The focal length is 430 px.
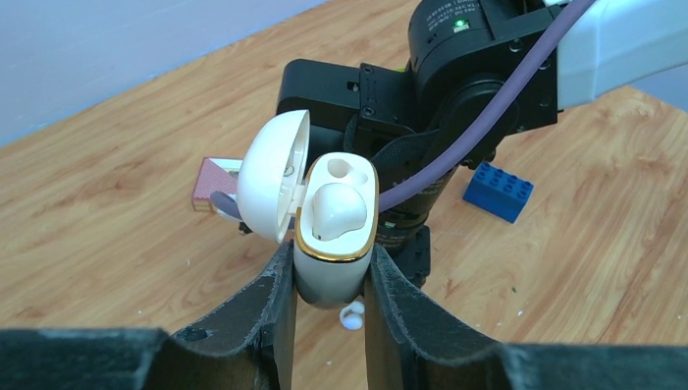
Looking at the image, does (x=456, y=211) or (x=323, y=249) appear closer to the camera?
(x=323, y=249)

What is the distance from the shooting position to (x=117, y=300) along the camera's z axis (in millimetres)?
399

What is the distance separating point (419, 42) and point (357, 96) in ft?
0.140

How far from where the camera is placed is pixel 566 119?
61.8cm

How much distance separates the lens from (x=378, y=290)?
0.339 ft

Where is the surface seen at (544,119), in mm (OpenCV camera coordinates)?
(100, -38, 213)

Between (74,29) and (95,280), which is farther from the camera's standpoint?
(74,29)

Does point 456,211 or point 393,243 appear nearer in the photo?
point 393,243

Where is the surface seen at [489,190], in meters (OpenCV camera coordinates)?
(0.162, -0.005, 0.477)

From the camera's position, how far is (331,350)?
384mm

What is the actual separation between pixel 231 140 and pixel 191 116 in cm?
7.4

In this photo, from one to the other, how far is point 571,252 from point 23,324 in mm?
556

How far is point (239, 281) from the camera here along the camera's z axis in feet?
1.381

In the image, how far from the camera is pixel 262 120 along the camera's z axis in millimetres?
573

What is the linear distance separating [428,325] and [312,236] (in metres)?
0.042

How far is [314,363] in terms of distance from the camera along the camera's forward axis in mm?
375

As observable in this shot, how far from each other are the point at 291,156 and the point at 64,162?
499mm

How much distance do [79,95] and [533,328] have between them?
0.611 metres

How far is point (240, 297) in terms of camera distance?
0.097 metres

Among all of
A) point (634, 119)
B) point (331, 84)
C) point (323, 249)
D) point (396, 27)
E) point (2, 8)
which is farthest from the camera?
point (396, 27)

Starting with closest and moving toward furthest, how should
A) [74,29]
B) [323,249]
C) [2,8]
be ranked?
[323,249] → [2,8] → [74,29]

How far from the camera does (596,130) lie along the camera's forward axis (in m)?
0.607

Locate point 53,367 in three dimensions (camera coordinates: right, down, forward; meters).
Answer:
(-0.022, 0.013, 0.032)
